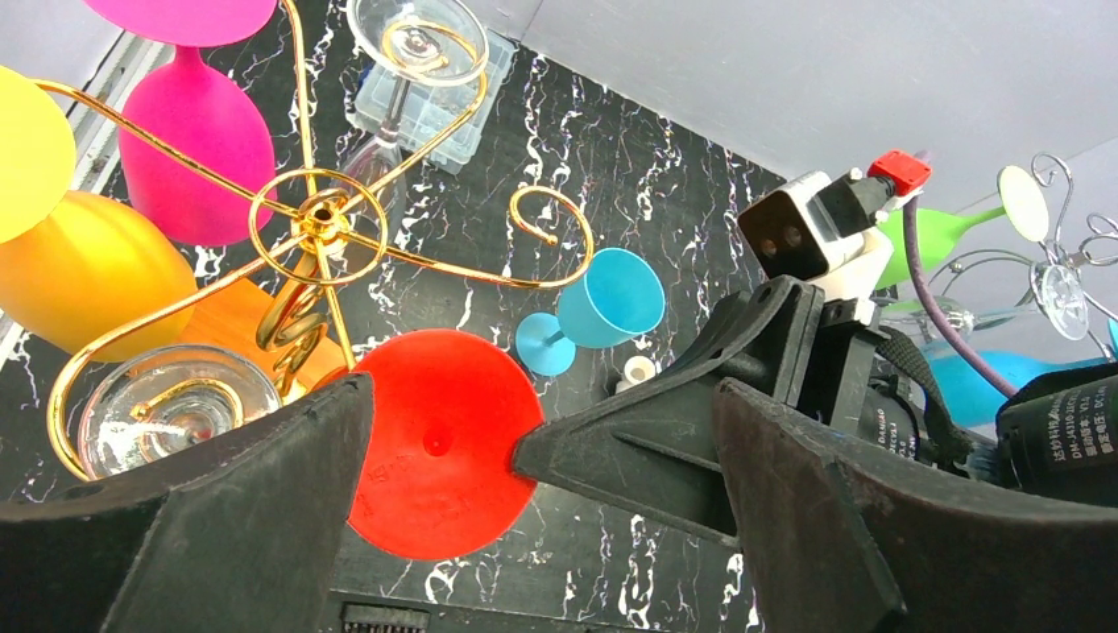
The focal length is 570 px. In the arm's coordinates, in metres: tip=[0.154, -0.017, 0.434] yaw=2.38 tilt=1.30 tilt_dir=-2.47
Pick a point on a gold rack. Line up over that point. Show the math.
Gold rack: pixel (281, 322)
Spot straight below the gripper: (471, 427)
Offset right in the image ≈ -0.064 m
Offset up in the image ≈ 0.072 m
Image right, in the arm's axes = (cos(yaw), sin(yaw)) = (cos(2.38), sin(2.38)) = (-0.724, 0.690)
Image up, in the arm's axes = (-sin(yaw), cos(yaw)) = (-0.690, -0.724)
Move = offset right · image right + offset up · image up = -0.064 · (-0.724, 0.690) + 0.072 · (-0.690, -0.724) = (-0.003, -0.096) m
Target = tip + move = (0.154, -0.017) + (-0.003, -0.096) = (0.151, -0.113) m
Distance to move = √((-0.003)² + (-0.096)²) = 0.096 m
Lined up to begin with (within 0.02 m)? 0.096 ≥ 0.02, so no
